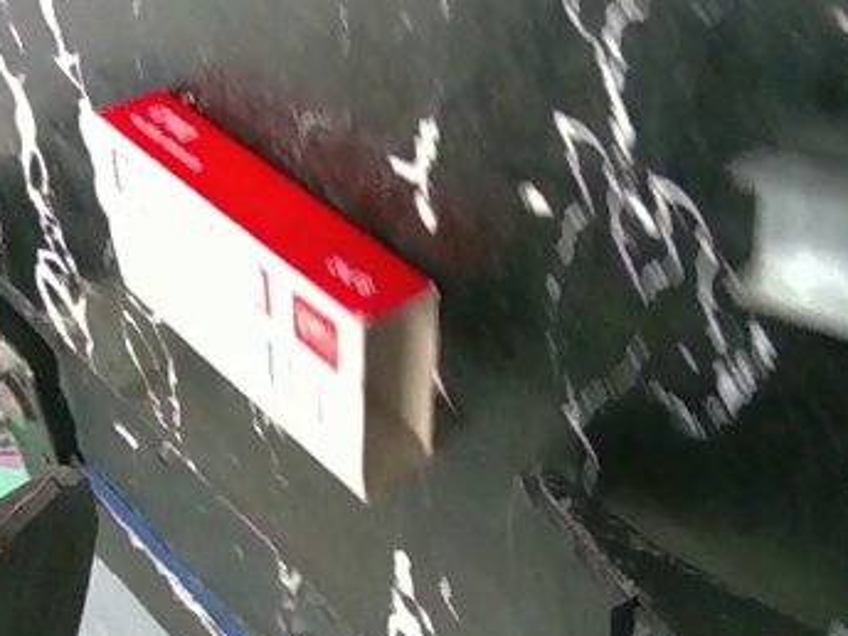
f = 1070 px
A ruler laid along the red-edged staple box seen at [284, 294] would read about 7.7 cm.
